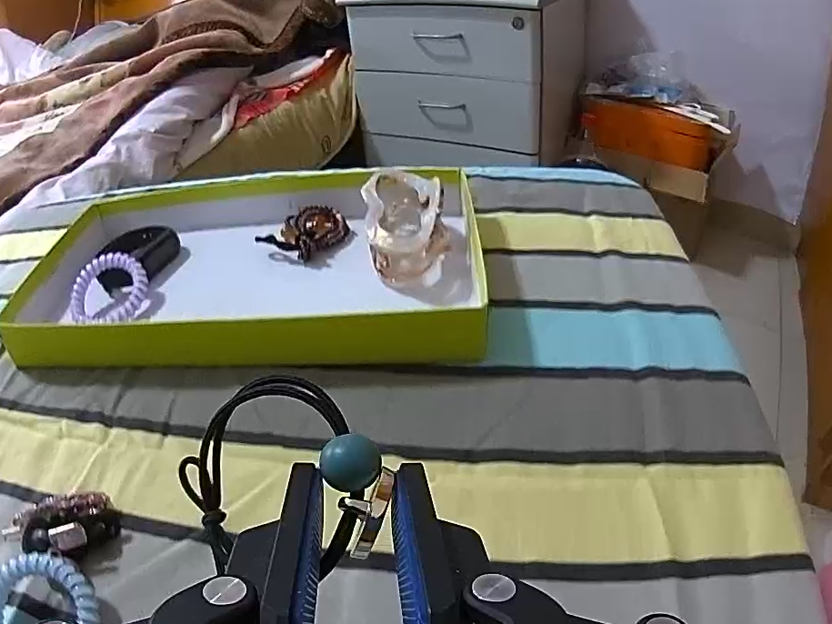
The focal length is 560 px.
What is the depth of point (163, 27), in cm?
114.2
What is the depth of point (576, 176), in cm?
39.9
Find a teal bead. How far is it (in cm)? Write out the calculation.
Location: (347, 459)
Edge pixels: (320, 471), (379, 454)
Apparent span = sqrt((379 - 320)**2 + (471 - 454)**2) = 61 px
True span ~ 1.3 cm
Depth = focal length * true span / apparent span = 560 * 1.3 / 61 = 11.9 cm
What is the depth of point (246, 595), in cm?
7.5
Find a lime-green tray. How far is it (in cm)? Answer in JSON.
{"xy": [236, 275], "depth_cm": 34.1}
